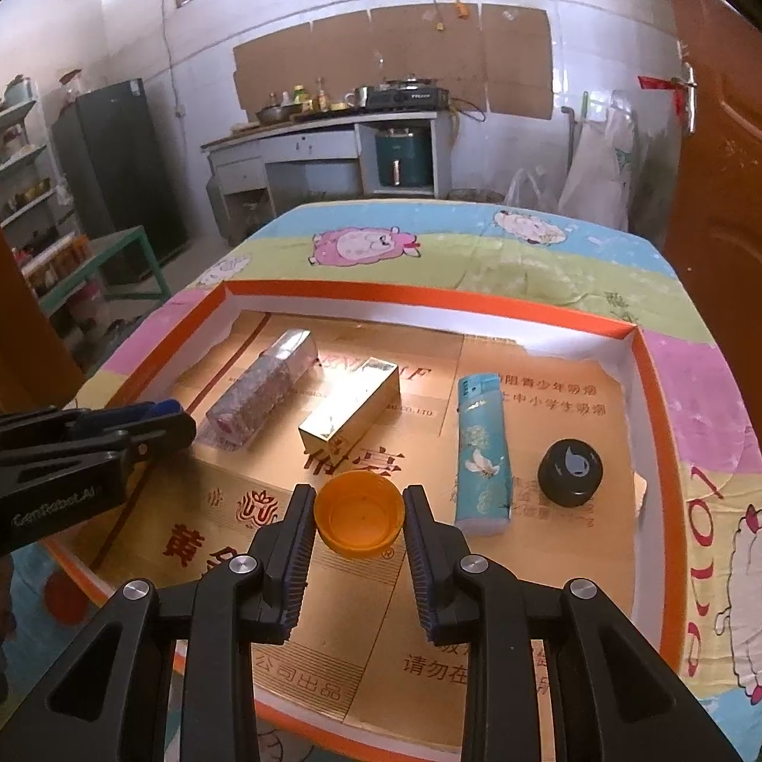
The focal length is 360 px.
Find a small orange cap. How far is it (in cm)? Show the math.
Location: (357, 509)
Edge pixels: (359, 470), (359, 558)
Span in the image = 558 − 470 = 88 px
Real span ≈ 2.9 cm
Distance = focal length × real span ÷ span in the image = 360 × 2.9 ÷ 88 = 11.9 cm
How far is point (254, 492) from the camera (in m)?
0.164
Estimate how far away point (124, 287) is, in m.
2.026
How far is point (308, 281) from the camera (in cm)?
23.9
